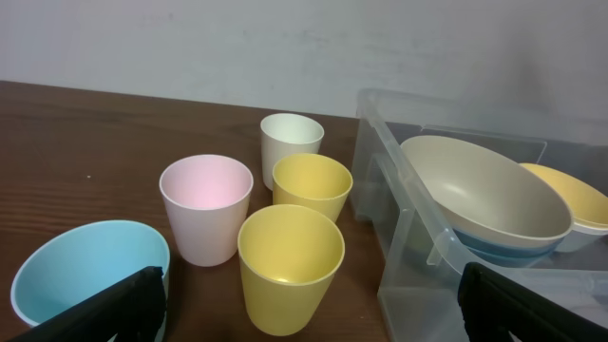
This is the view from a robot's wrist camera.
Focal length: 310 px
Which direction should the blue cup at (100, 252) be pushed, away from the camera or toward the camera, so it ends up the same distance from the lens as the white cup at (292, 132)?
away from the camera

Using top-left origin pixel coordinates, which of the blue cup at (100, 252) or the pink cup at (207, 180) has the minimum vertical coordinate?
the pink cup

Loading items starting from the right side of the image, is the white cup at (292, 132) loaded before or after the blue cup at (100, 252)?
before

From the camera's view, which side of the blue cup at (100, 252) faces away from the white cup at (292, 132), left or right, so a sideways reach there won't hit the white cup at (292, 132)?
left

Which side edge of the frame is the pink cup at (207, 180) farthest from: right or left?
right

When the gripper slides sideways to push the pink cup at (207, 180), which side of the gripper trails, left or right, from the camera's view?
right

